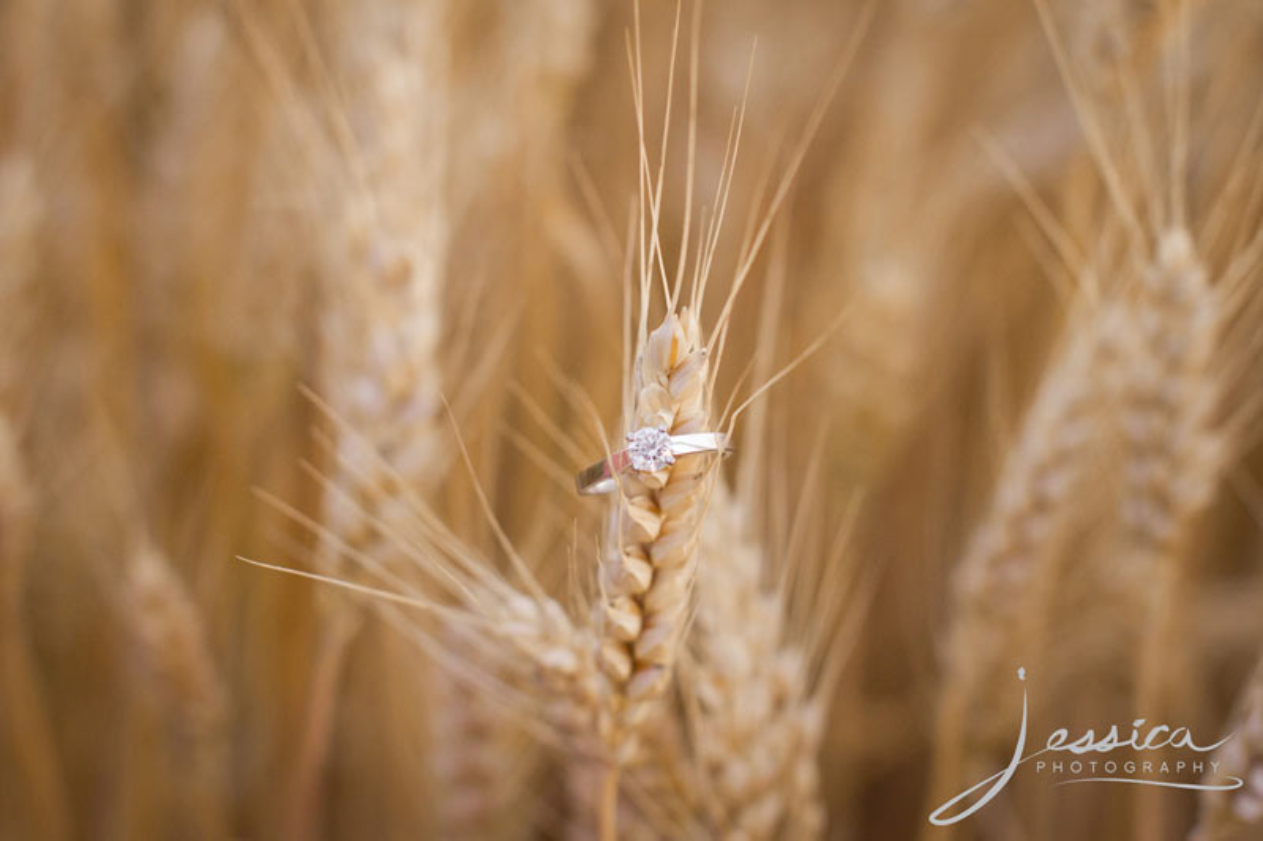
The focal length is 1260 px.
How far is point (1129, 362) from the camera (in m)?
0.221
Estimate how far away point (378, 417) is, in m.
0.214
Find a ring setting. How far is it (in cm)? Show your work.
Pixel: (648, 456)
Edges: (575, 480), (723, 433)
Span in the image = √((723 − 575)² + (480 − 433)²) = 155 px
Real span ≈ 2.0 cm
Depth = focal length × real span ÷ span in the image = 1260 × 2.0 ÷ 155 = 16.3 cm
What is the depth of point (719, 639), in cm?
19.3
